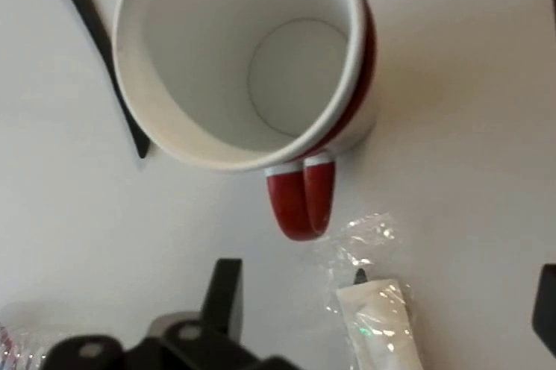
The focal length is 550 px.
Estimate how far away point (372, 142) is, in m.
0.320
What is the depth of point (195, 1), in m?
0.225
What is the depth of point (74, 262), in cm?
38.1
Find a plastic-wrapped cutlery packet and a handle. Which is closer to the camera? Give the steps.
Plastic-wrapped cutlery packet: pixel (386, 340), depth ≈ 31.0 cm
Handle: pixel (301, 202), depth ≈ 24.5 cm
Comparison: 24.5 < 31.0
Closer: handle
